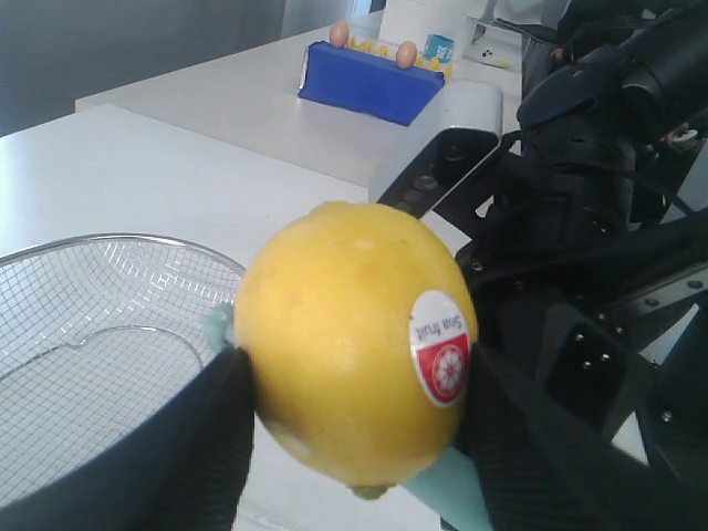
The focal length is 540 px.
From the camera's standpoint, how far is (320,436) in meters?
0.103

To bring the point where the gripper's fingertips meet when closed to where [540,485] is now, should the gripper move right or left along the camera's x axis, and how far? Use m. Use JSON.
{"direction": "right", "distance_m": 0.025}

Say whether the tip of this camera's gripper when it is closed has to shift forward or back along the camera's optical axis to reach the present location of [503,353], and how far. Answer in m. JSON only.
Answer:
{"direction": "forward", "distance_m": 0.049}

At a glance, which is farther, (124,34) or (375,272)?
(124,34)

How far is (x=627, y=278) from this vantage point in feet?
0.586

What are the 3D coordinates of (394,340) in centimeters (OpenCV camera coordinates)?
(0.8, 1.9, 10.2)

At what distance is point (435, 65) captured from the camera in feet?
4.143

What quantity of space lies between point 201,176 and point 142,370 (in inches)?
13.49

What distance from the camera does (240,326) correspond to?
0.115m

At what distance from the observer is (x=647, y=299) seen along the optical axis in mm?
178

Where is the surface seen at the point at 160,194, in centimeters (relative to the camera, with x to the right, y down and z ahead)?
(-22.0, -5.3, 62.9)

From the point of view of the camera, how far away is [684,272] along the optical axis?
17.1 cm

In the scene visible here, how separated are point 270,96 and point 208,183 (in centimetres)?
46.5

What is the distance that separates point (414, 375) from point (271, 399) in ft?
0.094

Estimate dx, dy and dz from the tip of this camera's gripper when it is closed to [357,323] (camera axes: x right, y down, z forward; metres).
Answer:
(-0.001, -0.016, -0.018)

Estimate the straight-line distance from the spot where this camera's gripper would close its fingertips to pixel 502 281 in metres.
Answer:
0.086

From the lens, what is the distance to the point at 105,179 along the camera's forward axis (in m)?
0.635

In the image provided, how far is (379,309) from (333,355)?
1.2 cm

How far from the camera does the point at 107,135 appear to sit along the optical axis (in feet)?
2.434

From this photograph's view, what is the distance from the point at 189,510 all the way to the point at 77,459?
0.984 ft

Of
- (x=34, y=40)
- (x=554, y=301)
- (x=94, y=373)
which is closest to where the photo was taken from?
(x=554, y=301)

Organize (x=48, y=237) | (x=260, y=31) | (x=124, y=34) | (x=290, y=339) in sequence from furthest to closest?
(x=260, y=31) → (x=124, y=34) → (x=48, y=237) → (x=290, y=339)

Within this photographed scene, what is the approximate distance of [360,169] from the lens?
2.763 feet

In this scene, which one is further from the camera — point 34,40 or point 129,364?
point 34,40

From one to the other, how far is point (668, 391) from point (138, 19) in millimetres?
1358

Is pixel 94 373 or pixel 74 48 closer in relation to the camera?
pixel 94 373

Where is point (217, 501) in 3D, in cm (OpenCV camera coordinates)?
(-2.3, 4.4, 9.3)
